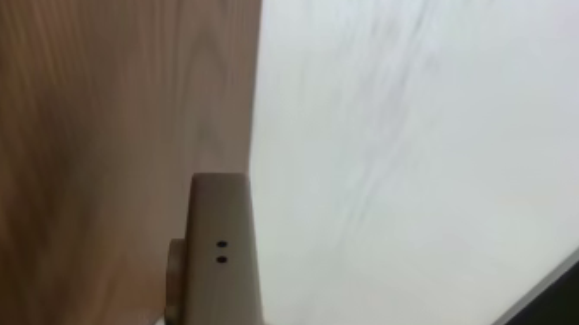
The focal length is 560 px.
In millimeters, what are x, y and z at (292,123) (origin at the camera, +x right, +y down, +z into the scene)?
(2, -43, 637)

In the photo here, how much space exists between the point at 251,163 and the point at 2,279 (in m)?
0.43

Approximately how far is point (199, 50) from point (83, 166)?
0.14 meters

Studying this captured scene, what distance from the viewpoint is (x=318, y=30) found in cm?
52.2

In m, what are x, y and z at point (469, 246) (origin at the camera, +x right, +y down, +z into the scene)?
(0.199, 0.095, 0.654)

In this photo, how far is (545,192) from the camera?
0.55 meters

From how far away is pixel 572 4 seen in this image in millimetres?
406

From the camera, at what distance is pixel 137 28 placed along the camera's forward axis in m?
0.35

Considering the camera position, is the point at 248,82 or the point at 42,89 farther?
the point at 248,82

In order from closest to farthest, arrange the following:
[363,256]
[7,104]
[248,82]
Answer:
[7,104] < [248,82] < [363,256]

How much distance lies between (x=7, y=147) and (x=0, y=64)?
5.1 centimetres

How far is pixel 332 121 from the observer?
0.60 metres

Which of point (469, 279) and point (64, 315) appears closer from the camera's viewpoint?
point (64, 315)

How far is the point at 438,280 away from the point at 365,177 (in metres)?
0.19

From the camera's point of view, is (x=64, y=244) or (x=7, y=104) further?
(x=64, y=244)

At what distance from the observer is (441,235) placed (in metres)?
0.66

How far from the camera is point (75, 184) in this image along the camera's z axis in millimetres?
362

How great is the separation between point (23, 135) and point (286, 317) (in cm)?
83.7

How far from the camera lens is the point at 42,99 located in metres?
0.29

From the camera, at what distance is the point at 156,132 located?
1.447ft

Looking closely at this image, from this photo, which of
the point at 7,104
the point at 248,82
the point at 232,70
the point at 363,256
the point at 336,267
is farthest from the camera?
the point at 336,267

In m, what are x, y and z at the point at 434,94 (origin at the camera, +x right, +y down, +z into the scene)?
(0.127, -0.060, 0.519)

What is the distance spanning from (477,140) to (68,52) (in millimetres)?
380
